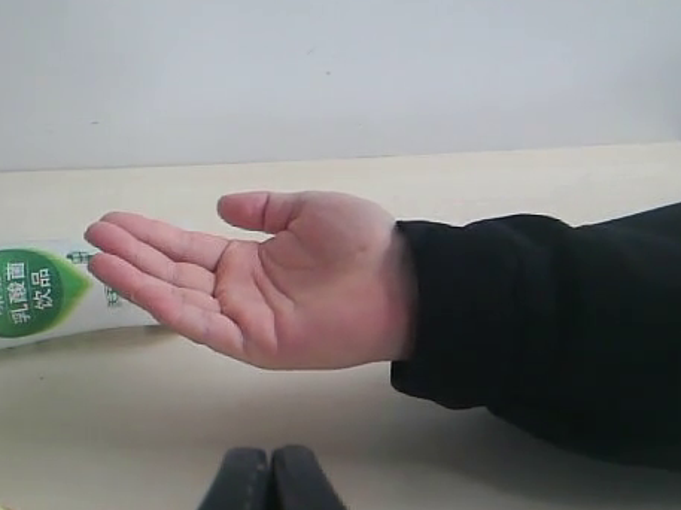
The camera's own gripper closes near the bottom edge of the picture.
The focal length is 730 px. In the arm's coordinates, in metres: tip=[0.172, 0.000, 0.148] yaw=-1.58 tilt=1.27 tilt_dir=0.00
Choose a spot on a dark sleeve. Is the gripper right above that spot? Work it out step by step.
Dark sleeve: at (561, 328)
Spot straight below the gripper: below the image
Gap right in the image ≈ 0.118 m
Gap up in the image ≈ 0.148 m
Image right, in the arm's axes = (cos(yaw), sin(yaw)) = (cos(-1.58), sin(-1.58)) = (-0.009, -1.000)
Image up, in the arm's axes = (-sin(yaw), cos(yaw)) = (1.000, -0.009)
Move = gap right × image right + gap up × image up = 0.118 × (-0.009, -1.000) + 0.148 × (1.000, -0.009) = (0.147, -0.119) m
Goal = tip + move = (0.172, 0.000) + (0.147, -0.119) = (0.319, -0.119) m
Distance to move = √(0.147² + (-0.119)²) = 0.189 m
Lined up (within 0.02 m)? 0.189 ≥ 0.02, so no
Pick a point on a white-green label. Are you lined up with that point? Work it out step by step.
White-green label: at (32, 298)
Spot straight below the gripper: below the image
Gap right in the image ≈ -0.130 m
Gap up in the image ≈ 0.257 m
Image right, in the arm's axes = (cos(yaw), sin(yaw)) = (cos(-1.58), sin(-1.58)) = (-0.009, -1.000)
Image up, in the arm's axes = (-sin(yaw), cos(yaw)) = (1.000, -0.009)
Move = gap right × image right + gap up × image up = -0.130 × (-0.009, -1.000) + 0.257 × (1.000, -0.009) = (0.258, 0.128) m
Goal = tip + move = (0.172, 0.000) + (0.258, 0.128) = (0.430, 0.128) m
Distance to move = √(0.258² + 0.128²) = 0.288 m
Lined up (within 0.02 m)? 0.288 ≥ 0.02, so no
